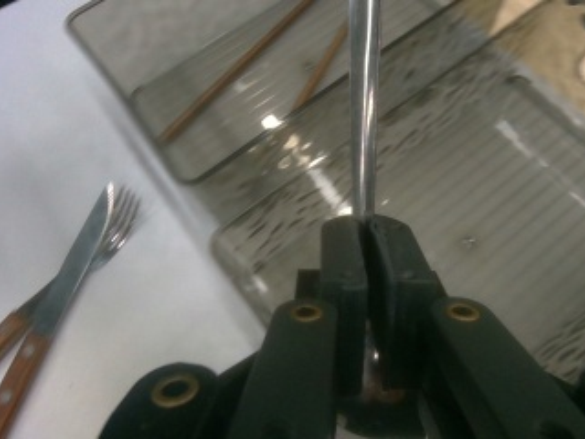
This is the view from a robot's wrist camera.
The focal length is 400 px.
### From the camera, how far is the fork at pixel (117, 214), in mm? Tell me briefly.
Relative to the camera, the fork at pixel (117, 214) sits at a depth of 296 millimetres.

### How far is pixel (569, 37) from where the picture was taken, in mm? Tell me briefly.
From the viewpoint of this photo, pixel (569, 37) is 245 millimetres away.

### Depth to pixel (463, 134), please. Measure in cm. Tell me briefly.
From the viewpoint of this photo, pixel (463, 134) is 28.1 centimetres away.

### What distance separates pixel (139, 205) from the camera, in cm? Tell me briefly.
Looking through the camera, pixel (139, 205) is about 29.8 centimetres away.

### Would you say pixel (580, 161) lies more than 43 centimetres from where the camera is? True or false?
False.

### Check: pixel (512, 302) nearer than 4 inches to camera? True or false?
False.

